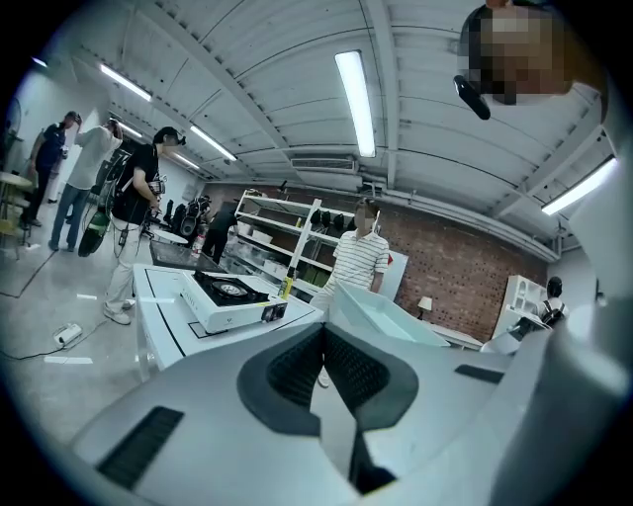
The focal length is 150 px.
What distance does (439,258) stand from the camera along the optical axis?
219.1 cm

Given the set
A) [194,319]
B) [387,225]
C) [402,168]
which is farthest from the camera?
[387,225]

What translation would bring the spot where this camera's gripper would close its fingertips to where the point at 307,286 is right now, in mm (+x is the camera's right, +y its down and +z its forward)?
(-229, 495, 2244)

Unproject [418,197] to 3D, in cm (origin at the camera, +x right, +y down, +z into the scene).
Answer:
(156.3, -88.1, 205.2)

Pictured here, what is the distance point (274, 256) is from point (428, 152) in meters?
3.038

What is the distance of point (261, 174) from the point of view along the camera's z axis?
161.57 inches

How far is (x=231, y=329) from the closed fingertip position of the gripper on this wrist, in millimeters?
434

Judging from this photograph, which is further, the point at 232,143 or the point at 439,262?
the point at 232,143

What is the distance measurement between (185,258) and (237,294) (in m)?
1.141

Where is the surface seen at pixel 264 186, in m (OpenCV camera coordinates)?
(-1.620, -1.903, 3.933)

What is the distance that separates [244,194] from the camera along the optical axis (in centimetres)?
316.7

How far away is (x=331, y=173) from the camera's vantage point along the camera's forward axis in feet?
8.327

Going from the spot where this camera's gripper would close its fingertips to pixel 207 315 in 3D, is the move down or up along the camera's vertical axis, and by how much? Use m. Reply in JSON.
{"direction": "down", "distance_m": 0.105}

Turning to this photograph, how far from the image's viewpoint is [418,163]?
1.825 m

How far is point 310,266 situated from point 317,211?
0.979 m

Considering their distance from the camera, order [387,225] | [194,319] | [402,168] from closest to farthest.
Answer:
[194,319], [402,168], [387,225]

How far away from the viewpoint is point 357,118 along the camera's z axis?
119.6 cm

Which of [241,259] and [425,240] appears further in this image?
[241,259]

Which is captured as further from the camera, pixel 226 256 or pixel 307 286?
pixel 226 256

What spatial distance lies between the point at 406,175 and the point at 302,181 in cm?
235.2

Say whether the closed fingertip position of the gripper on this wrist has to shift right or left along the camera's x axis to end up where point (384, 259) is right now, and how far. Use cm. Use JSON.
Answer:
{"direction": "right", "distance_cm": 56.8}

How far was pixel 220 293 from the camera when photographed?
1.345 feet

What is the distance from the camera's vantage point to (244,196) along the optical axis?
3126 mm

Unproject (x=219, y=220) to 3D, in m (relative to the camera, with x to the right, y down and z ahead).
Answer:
(-1.921, -0.593, 2.465)

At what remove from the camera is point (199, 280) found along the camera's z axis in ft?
1.374

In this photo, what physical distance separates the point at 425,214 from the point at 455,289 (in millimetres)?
1431

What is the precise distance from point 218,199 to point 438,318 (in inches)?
275.06
